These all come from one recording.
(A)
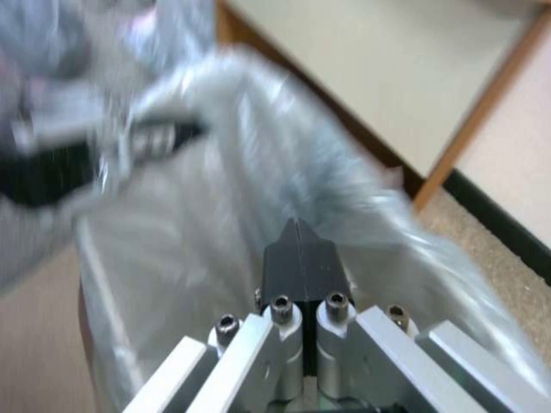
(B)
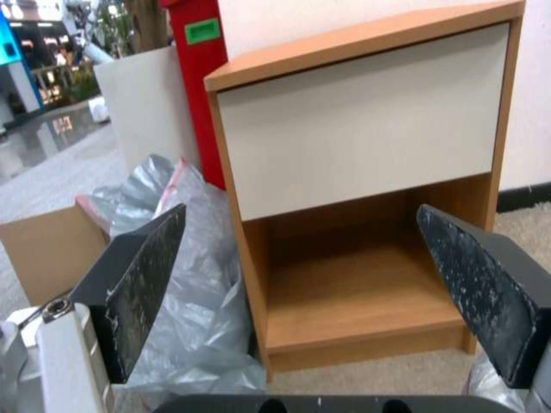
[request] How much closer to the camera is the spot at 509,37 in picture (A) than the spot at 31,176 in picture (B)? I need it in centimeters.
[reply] 204.8 centimetres
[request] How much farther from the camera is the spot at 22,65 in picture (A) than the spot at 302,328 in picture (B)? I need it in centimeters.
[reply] 9.7 centimetres
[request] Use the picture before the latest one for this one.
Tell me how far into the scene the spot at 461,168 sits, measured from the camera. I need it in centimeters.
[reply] 66.2 centimetres
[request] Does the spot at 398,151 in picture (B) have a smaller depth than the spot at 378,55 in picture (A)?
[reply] nope
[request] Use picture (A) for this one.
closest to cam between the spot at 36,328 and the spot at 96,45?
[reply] the spot at 36,328
